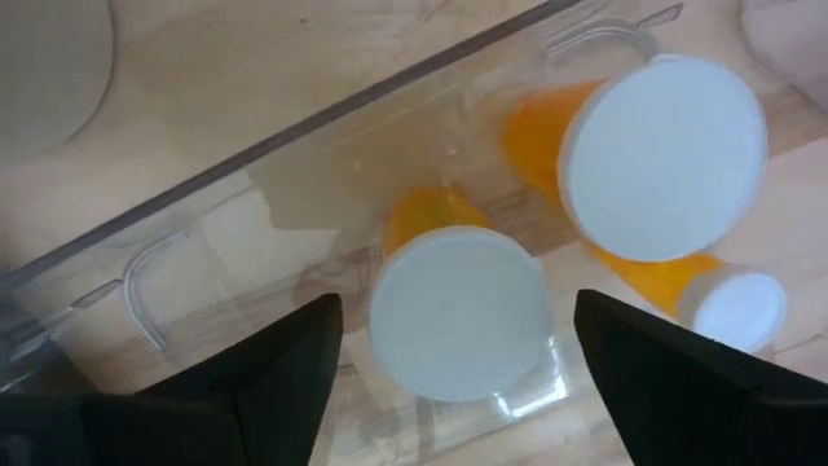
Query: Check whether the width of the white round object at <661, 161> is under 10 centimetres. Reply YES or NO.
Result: YES
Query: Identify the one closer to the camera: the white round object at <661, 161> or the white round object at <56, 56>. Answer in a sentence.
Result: The white round object at <661, 161> is closest.
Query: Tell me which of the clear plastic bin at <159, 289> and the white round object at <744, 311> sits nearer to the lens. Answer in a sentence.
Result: The white round object is in front.
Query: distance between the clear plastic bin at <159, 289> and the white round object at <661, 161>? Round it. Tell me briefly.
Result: Estimated: 18 centimetres.
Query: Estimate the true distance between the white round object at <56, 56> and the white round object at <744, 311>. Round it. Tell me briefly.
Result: Best guess: 22 centimetres.
